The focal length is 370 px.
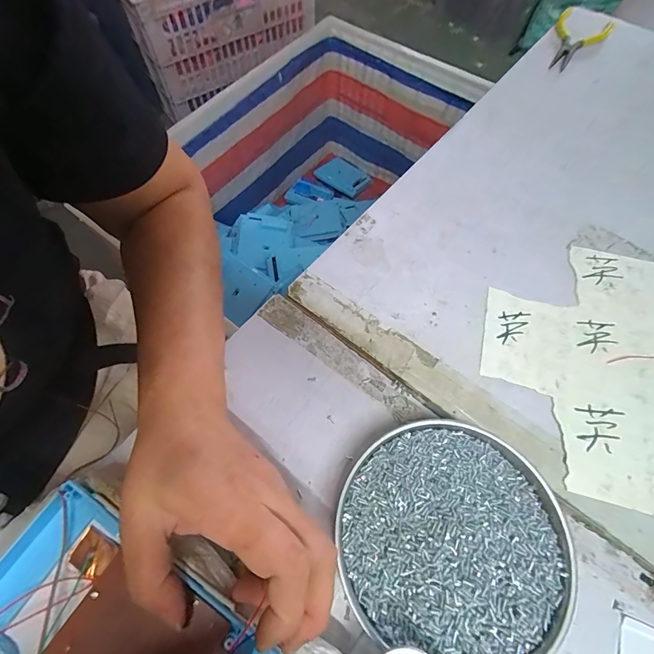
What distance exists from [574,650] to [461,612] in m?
0.073

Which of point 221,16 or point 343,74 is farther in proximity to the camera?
point 221,16

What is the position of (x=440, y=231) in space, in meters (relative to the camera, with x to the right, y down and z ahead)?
(0.105, -0.089, 0.349)

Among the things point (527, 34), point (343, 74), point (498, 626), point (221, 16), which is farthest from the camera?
point (527, 34)

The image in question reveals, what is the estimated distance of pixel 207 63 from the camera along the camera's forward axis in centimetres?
129.4

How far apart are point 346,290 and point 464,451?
0.493ft

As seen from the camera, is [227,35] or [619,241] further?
[227,35]

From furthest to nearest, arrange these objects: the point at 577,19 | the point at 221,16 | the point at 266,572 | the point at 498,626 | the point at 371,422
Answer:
the point at 221,16, the point at 577,19, the point at 371,422, the point at 498,626, the point at 266,572

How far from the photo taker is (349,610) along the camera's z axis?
225 millimetres

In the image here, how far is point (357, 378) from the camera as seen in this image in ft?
0.951

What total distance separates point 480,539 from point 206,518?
0.546 ft

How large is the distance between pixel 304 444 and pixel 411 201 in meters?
0.248

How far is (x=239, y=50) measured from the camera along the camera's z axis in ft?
4.281

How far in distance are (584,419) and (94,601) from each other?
324mm

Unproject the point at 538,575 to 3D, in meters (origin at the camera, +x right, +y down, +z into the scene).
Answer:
(0.123, 0.145, 0.218)

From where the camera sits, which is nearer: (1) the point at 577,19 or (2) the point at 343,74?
(1) the point at 577,19

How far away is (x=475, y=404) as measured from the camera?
0.272 meters

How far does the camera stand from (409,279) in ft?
1.061

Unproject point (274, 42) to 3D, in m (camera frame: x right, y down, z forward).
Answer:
(-0.196, -1.044, 1.374)

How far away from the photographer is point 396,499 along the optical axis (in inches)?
9.59

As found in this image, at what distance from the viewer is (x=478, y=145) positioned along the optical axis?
38.8 centimetres

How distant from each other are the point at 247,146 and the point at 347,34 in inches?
15.28

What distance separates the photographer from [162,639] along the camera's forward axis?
18.7cm
